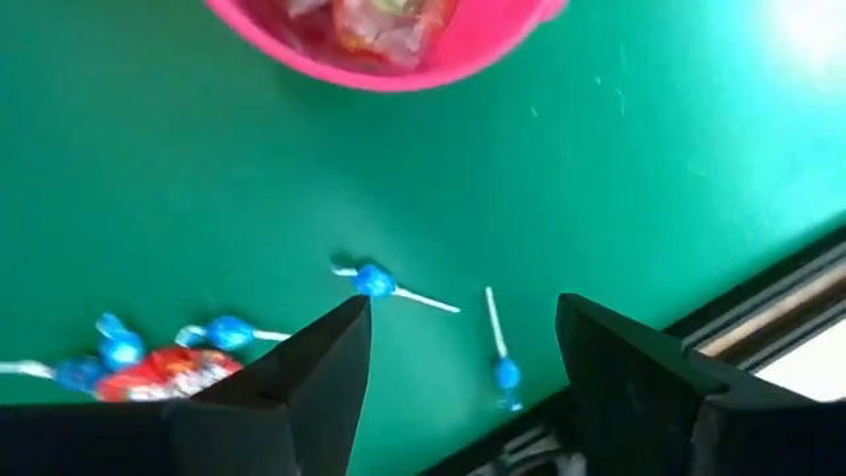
Query: whats the distance gripper tips -> the red packet @ [167, 373]
Report lengths in millimetres. Tell me briefly.
Result: 235 millimetres, roughly.
Query: From where this photo was taken, how far away is the pink bucket @ [395, 39]? Report lengths in millimetres. Tell me briefly.
Result: Roughly 181 millimetres.
Query: left or right of the gripper, the pink bucket @ [395, 39]? Tell me briefly.
Result: From what I can see, left.
